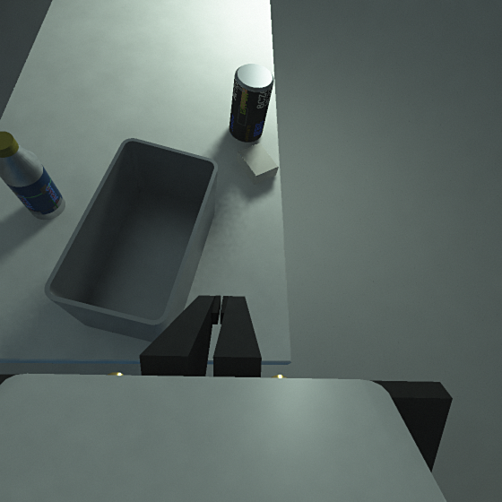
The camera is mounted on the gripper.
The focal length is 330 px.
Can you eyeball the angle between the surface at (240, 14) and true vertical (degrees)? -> 90
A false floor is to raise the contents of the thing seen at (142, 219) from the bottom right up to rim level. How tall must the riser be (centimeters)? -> 11.5
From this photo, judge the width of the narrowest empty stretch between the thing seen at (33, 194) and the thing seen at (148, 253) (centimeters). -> 9.4
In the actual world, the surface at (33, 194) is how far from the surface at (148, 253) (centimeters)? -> 17.2
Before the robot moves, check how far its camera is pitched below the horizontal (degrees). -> 63
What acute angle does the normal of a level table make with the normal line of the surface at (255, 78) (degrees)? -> 0
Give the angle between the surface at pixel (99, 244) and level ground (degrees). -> 90
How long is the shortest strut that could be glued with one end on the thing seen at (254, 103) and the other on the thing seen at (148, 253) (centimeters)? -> 15.9
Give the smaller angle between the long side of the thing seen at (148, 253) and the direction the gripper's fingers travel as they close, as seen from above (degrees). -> 79
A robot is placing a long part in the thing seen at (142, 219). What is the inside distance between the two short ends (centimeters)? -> 22.8
